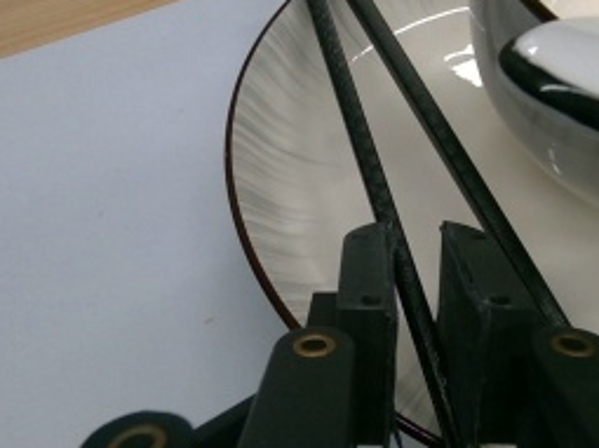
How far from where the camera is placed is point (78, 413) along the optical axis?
0.14 m

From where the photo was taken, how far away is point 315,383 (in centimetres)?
6.1

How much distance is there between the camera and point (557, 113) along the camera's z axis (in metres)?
0.05

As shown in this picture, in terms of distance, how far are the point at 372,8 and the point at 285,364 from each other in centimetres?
10.7

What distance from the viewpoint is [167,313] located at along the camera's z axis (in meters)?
0.15

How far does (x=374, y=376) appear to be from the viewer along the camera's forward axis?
0.07 metres

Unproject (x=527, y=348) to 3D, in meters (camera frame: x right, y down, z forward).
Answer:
(0.031, 0.017, 0.067)

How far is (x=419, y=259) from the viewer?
12.4 cm

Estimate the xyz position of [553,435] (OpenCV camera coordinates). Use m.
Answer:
(0.031, 0.026, 0.058)

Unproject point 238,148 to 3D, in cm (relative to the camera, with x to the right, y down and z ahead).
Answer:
(-1.5, -1.9, 13.0)

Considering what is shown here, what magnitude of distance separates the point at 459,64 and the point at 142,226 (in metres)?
0.11

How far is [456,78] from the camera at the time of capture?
160mm

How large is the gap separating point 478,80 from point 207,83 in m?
0.10

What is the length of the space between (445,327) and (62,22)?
0.24 metres

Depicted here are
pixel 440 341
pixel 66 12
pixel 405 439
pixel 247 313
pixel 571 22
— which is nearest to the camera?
pixel 571 22

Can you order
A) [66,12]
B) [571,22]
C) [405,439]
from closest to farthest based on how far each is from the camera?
1. [571,22]
2. [405,439]
3. [66,12]

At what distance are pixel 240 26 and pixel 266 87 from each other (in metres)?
0.07

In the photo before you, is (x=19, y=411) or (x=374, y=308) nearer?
(x=374, y=308)

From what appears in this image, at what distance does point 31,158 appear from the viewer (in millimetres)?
183

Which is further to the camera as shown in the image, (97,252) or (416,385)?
(97,252)

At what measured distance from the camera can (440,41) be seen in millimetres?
164

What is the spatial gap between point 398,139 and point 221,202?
0.189 ft

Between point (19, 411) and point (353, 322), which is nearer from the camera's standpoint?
point (353, 322)
